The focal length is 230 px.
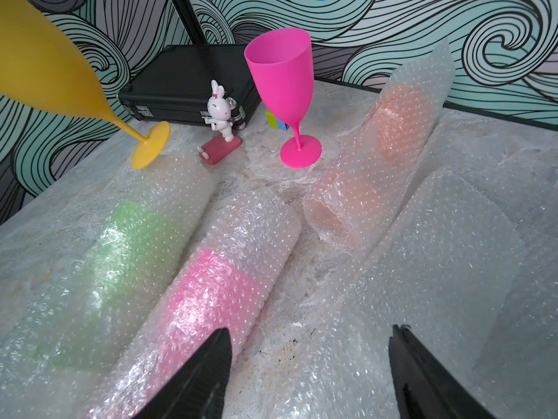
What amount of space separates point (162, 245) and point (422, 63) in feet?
1.456

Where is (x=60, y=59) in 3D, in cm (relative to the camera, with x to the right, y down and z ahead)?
(-20.0, -12.9, 23.8)

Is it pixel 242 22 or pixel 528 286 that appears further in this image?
pixel 242 22

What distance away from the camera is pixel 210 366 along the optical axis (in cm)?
8.5

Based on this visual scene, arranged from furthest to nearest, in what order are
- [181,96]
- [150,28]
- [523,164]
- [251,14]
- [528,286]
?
[150,28], [251,14], [181,96], [523,164], [528,286]

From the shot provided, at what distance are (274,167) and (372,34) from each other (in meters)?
0.311

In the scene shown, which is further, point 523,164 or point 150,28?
point 150,28

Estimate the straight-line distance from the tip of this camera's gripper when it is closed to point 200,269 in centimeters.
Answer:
17.8

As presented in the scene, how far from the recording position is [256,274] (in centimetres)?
25.5

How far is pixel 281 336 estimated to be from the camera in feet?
0.896

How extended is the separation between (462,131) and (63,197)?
2.415 feet

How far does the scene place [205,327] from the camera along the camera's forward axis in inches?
9.22

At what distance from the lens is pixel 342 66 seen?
51.3cm

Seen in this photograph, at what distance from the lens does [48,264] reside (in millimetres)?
406

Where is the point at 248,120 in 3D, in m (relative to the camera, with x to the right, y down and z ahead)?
(-0.060, -0.172, 0.497)

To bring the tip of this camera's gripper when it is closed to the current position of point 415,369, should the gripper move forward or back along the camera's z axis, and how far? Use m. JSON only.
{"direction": "back", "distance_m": 0.023}

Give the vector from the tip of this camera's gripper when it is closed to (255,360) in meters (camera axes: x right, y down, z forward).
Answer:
(-0.035, 0.107, 0.171)

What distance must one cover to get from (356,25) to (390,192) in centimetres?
35.5

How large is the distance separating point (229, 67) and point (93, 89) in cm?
30.9

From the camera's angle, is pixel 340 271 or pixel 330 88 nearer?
pixel 340 271

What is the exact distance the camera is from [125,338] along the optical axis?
0.945 ft

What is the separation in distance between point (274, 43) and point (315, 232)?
0.815 ft

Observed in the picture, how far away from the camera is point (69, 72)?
246 mm

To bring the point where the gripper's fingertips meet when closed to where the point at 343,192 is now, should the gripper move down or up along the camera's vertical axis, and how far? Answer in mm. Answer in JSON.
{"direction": "up", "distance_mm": 68}

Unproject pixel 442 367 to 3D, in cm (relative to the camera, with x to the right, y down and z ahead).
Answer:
(5.0, 4.5, 6.7)

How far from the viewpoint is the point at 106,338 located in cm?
27.4

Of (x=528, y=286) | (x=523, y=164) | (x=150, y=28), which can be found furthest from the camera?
(x=150, y=28)
